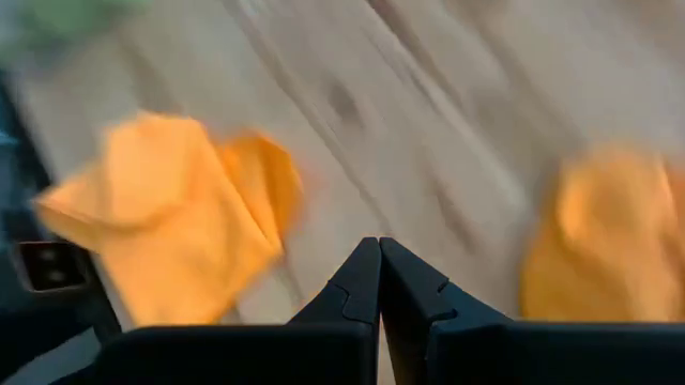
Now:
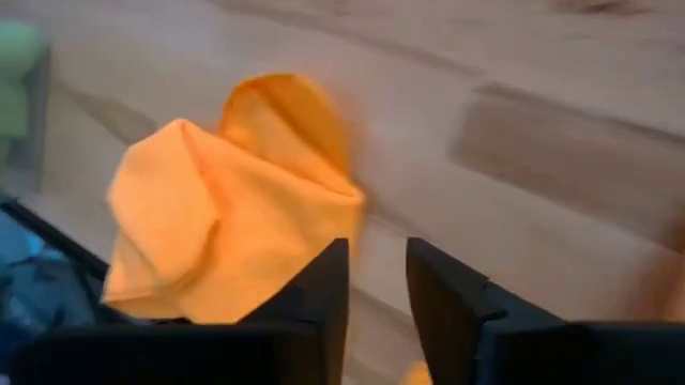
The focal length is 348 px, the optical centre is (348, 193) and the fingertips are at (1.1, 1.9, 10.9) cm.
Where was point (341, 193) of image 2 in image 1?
[270, 242]
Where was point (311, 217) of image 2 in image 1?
[241, 243]
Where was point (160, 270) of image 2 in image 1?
[112, 210]
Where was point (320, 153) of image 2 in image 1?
[274, 211]
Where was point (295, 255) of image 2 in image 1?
[213, 262]
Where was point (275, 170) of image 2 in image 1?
[239, 202]
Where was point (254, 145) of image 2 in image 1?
[237, 177]
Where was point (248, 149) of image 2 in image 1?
[232, 176]
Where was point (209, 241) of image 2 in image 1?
[163, 215]
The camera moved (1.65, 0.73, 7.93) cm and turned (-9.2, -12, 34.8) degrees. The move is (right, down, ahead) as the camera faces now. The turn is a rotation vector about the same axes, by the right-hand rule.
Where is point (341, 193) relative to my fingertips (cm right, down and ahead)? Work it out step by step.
In image 1: (270, 242)
Lens distortion: small
Without the rotation = (270, 242) rotated by (9.2, 12, -34.8) degrees = (365, 202)
Parallax in x = 365 - 341 = 24 px
Pixels from centre = 365 - 348 = 17 px
Depth = (focal length × move right - pixels from centre × move ahead) / parallax = (348 × 1.65 - 17 × 7.93) / 24 = (574.2 - 134.81) / 24 = 439.39 / 24 = 18.3 cm
Right of the camera = (x - centre x) × depth / focal length = (341 - 348) × 18.3 / 348 = -0.4 cm
Down from the camera = (y - centre y) × depth / focal length = (193 - 193) × 18.3 / 348 = 0.0 cm
From the fingertips = (right, down, depth) - fingertips = (-0.4, 0.0, 18.3) - (1.1, 1.9, 10.9) = (-1.5, -1.9, 7.4) cm
Is that point where the fingertips would close? no
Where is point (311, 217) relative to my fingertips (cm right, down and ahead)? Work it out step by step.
In image 1: (241, 243)
Lens distortion: small
Without the rotation = (241, 243) rotated by (9.2, 12, -34.8) degrees = (343, 218)
Parallax in x = 343 - 311 = 32 px
Pixels from centre = 343 - 348 = -5 px
Depth = (focal length × move right - pixels from centre × move ahead) / parallax = (348 × 1.65 - (-5) × 7.93) / 32 = (574.2 - (-39.65)) / 32 = 613.85 / 32 = 19.2 cm
Right of the camera = (x - centre x) × depth / focal length = (311 - 348) × 19.2 / 348 = -2.0 cm
Down from the camera = (y - centre y) × depth / focal length = (217 - 193) × 19.2 / 348 = 1.3 cm
From the fingertips = (right, down, depth) - fingertips = (-2.0, 1.3, 19.2) - (1.1, 1.9, 10.9) = (-3.1, -0.6, 8.3) cm
Is that point where the fingertips would close? no
